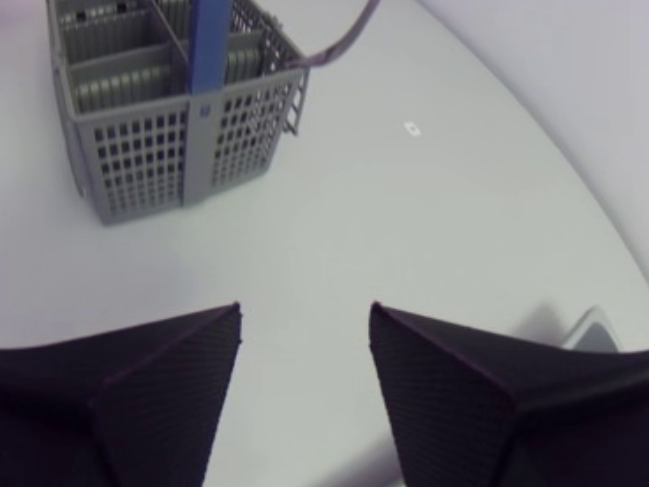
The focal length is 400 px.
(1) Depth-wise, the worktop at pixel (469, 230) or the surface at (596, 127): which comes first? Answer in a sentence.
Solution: When the worktop at pixel (469, 230) and the surface at (596, 127) are compared by distance to the camera, the closer is the worktop at pixel (469, 230).
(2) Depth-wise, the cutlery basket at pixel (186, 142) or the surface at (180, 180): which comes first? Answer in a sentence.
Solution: When the cutlery basket at pixel (186, 142) and the surface at (180, 180) are compared by distance to the camera, the closer is the cutlery basket at pixel (186, 142).
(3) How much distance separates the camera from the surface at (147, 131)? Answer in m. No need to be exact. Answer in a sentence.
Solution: Relative to the camera, the surface at (147, 131) sits at a depth of 0.20 m.
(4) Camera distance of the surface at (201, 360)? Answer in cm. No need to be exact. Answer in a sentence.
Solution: The camera is separated from the surface at (201, 360) by 8 cm.
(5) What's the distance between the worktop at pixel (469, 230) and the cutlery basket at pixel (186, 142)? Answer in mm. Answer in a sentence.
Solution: The segment joining the worktop at pixel (469, 230) and the cutlery basket at pixel (186, 142) has a length of 277 mm.
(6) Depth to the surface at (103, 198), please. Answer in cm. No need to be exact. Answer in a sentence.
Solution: The z-distance from the camera to the surface at (103, 198) is 23 cm.
